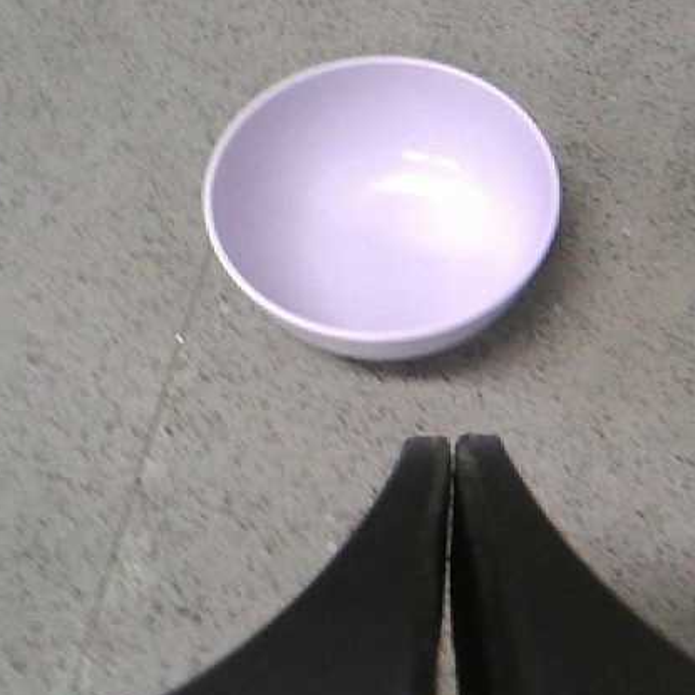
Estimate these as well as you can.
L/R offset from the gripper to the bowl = 3cm to the left.
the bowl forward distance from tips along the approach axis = 26cm.
